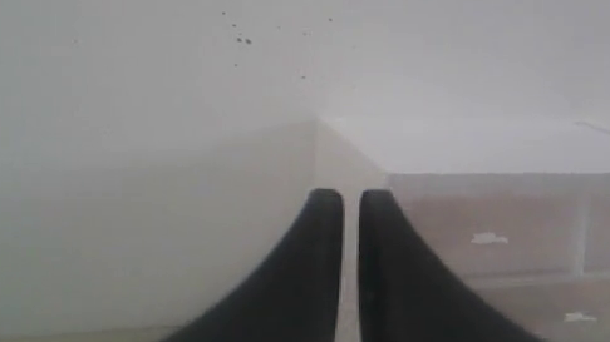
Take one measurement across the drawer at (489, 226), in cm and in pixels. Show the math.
Actual span ≈ 6.7 cm
Endpoints: (489, 196), (491, 275)
Span in pixels = √((491 - 489)² + (275 - 196)²) = 79 px
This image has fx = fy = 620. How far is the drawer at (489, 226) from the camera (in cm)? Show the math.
Distance = focal length · actual span / span in pixels = 620 · 6.7 / 79 = 52.6 cm
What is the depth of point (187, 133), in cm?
60.3
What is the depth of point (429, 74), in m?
0.657
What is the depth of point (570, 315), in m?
0.538
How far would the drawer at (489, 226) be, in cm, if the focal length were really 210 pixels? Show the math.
Distance = focal length · actual span / span in pixels = 210 · 6.7 / 79 = 17.8 cm
